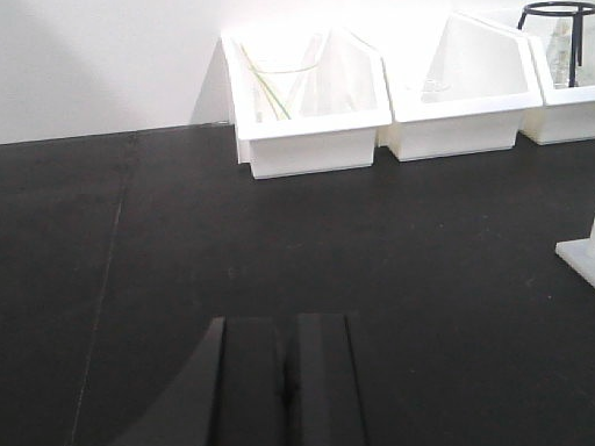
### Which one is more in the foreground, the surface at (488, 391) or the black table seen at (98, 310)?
surface at (488, 391)

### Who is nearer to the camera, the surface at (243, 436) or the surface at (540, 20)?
surface at (243, 436)

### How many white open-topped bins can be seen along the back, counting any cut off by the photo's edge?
Three bins

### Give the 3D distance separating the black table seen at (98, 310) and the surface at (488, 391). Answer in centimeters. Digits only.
26.9

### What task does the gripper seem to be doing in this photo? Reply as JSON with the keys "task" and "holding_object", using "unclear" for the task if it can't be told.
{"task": "unclear", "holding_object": false}

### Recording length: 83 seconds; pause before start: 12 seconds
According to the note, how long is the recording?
83 seconds

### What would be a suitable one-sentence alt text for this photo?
A dark gripper reaches over a mostly bare black surface with white open bins along the far side.

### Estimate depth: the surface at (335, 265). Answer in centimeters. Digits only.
45.5

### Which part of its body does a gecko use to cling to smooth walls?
A gecko clings to smooth walls with its toe pads.

